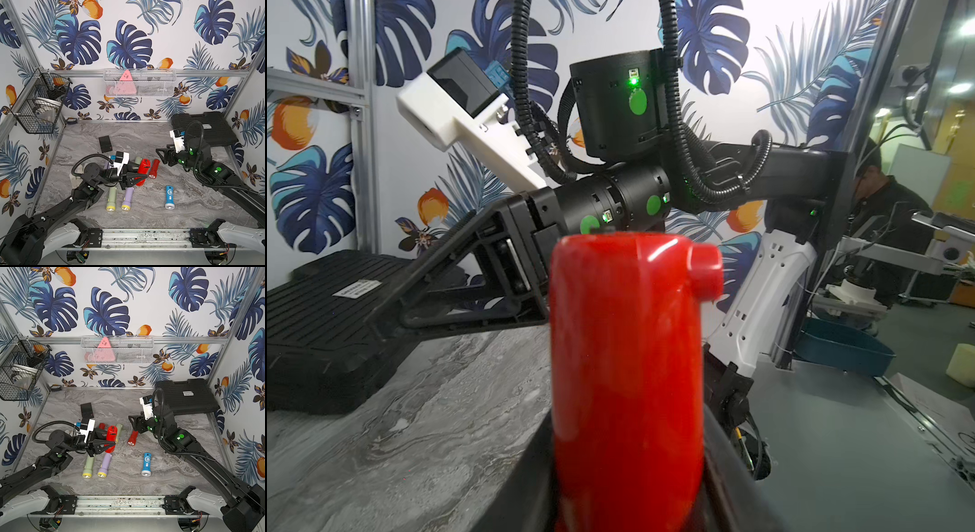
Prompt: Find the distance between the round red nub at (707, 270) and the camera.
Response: I'd say 6.8 centimetres.

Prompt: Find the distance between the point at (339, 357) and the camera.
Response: I'd say 42.2 centimetres.

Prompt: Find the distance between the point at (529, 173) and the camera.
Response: I'd say 20.7 centimetres.

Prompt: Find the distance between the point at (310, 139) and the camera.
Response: I'd say 57.4 centimetres.

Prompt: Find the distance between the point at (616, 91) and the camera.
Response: I'd say 19.9 centimetres.

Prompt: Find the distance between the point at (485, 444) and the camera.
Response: I'd say 43.5 centimetres.

